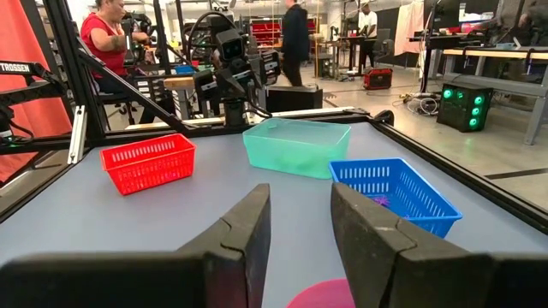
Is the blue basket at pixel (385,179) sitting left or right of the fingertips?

Easy: right.

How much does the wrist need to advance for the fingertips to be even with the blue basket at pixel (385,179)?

Estimated 28.5 centimetres.

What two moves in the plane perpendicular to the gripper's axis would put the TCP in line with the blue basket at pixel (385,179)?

Shift 15.6 centimetres right and 12.8 centimetres down.

